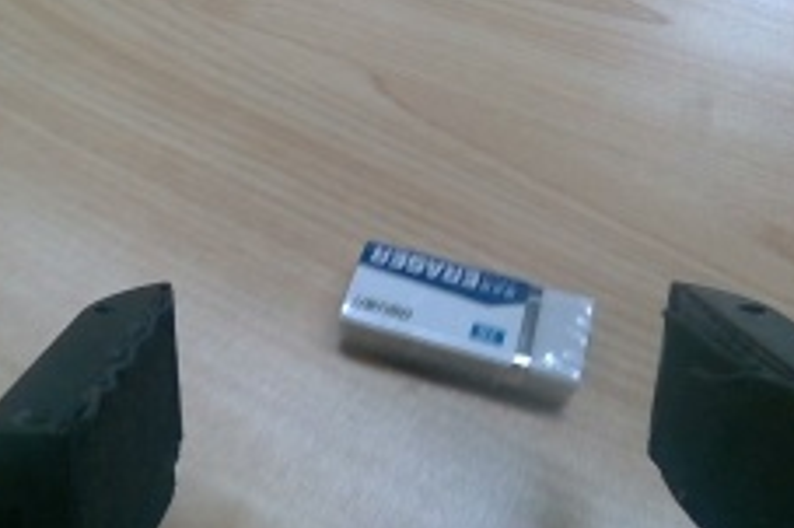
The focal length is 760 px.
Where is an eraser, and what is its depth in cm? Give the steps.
Position in the image: (466, 319)
Opposite edges: (349, 288), (581, 355)
Size in the image = √((581 − 349)² + (355 − 288)²) = 241 px
Actual size ≈ 4.2 cm
Distance = focal length × actual size ÷ size in the image = 760 × 4.2 ÷ 241 = 13.2 cm
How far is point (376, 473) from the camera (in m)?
0.132
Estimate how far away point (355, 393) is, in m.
0.139
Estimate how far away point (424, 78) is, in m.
0.177
